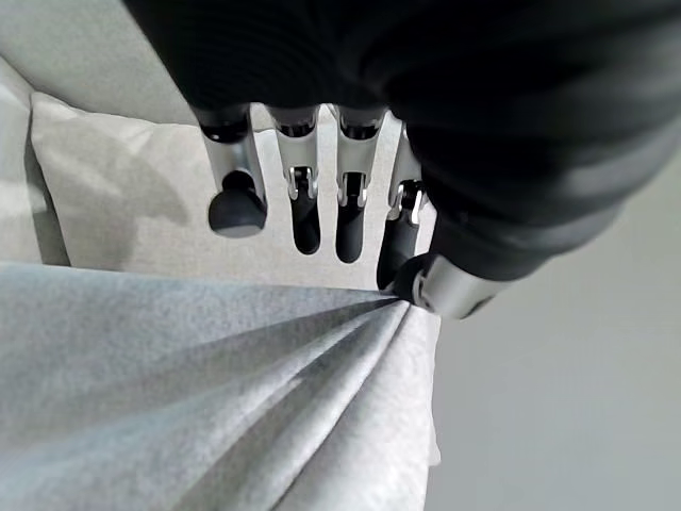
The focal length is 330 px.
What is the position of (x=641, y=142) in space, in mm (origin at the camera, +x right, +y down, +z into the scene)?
(39, -18, 45)

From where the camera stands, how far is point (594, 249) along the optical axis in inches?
21.66

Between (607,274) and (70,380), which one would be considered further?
(607,274)

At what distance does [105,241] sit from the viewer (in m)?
0.303

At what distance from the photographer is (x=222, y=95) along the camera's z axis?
0.081 metres

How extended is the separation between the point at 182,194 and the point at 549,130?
30.2 cm

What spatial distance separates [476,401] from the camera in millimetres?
529

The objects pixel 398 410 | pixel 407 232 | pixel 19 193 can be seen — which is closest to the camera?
pixel 398 410

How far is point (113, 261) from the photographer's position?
303mm

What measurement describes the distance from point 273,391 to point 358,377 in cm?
2.7

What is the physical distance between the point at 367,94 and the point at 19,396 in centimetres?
14.2

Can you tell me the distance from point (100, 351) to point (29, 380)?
0.024 metres

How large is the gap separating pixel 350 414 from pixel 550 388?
52.7 centimetres

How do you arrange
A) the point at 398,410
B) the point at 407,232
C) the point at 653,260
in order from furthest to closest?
the point at 653,260 > the point at 407,232 > the point at 398,410

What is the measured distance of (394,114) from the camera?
60mm

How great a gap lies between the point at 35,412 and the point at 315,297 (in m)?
0.097

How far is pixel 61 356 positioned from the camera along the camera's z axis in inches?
4.40

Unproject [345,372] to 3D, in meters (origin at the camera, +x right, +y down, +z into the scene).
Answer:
(-0.001, 0.030, 0.104)

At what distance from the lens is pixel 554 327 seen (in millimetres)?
531

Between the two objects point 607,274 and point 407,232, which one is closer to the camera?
point 407,232

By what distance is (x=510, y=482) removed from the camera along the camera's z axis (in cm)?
48.5

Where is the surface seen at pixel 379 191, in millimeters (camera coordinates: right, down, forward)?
(26, -70, 279)

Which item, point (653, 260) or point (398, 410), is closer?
point (398, 410)
